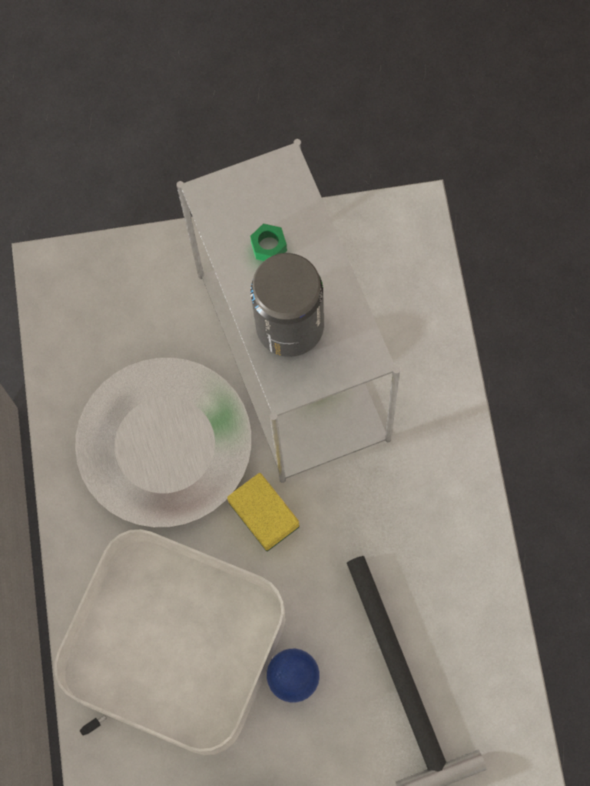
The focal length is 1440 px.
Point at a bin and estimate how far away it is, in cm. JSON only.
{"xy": [171, 642], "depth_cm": 185.3}
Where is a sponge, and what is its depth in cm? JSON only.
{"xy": [263, 512], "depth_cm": 187.4}
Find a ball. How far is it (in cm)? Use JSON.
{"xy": [293, 675], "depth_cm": 177.2}
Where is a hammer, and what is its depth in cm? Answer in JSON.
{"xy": [409, 691], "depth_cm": 180.3}
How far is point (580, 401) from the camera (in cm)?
270.8
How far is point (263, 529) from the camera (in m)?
1.867
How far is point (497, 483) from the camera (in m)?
1.909
